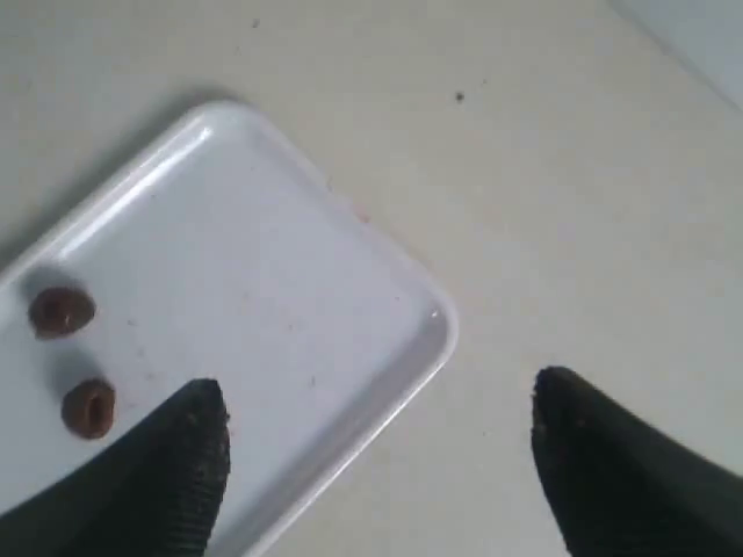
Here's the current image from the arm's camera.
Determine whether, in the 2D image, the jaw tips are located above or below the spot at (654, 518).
above
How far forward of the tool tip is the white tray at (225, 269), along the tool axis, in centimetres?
18.5 centimetres
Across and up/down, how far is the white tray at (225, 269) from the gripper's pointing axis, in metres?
0.076 metres left / 0.041 metres down
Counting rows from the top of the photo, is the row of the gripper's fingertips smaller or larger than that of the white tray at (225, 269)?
larger
